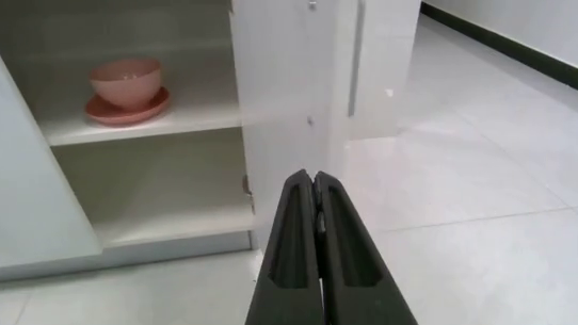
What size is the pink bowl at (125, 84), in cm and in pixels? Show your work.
True size ≈ 12.4 cm
Edges: (91, 84), (160, 84)
Size in pixels = 160 - 91 = 69 px
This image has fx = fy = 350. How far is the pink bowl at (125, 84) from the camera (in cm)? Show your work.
Distance from the camera = focal length * true size / size in pixels = 350 * 12.4 / 69 = 62.9 cm
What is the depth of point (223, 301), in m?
0.83
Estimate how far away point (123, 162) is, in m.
1.01
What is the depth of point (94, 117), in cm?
67.0
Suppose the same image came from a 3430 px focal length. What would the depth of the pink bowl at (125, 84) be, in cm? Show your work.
Distance from the camera = focal length * true size / size in pixels = 3430 * 12.4 / 69 = 616.4 cm
